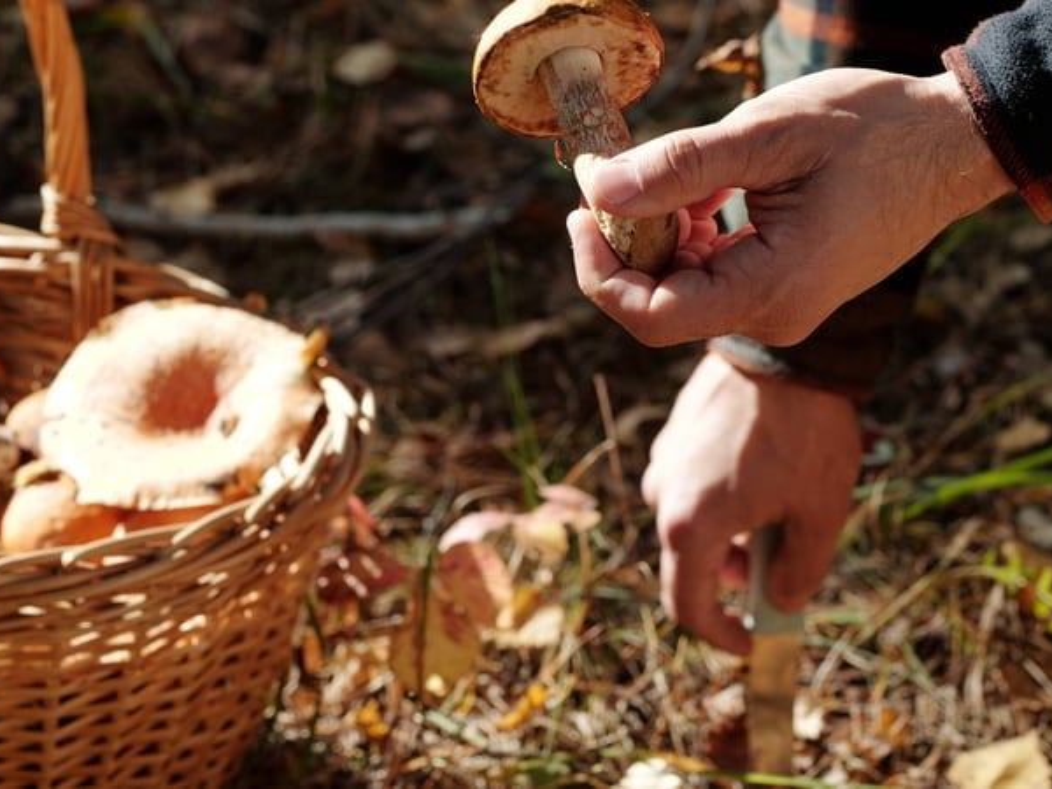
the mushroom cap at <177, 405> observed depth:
43.1 inches
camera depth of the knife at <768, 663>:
41.8 inches
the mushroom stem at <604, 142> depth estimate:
31.1 inches
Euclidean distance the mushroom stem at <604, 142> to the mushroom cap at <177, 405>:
14.8 inches
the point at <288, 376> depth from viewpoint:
42.2 inches
